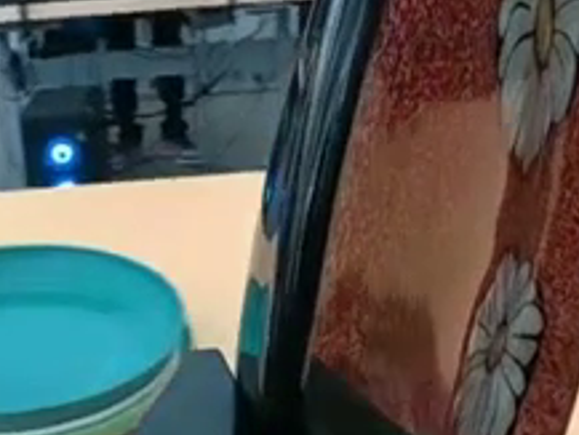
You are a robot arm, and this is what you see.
Operator: Depth estimate for point (204,204), please. Answer in m.
Robot: 1.06m.
Operator: Next: point (73,102) or point (126,190), which is closer to the camera?
Robot: Point (126,190).
Operator: Please tell me the depth of point (57,132) as seen from the camera. Answer in m.
Robot: 2.67m.
Operator: Estimate the camera's range to point (86,172). Answer in m.
Robot: 2.74m.
Operator: Determine the distance from point (86,172) to point (126,190). Answer in m.
Robot: 1.69m.
Operator: How far off is point (25,348) from whoever took this picture? Answer in m.
Robot: 0.63m.
Operator: How much distance separates the camera from point (193,44)? Answer in m.
Robot: 3.32m.
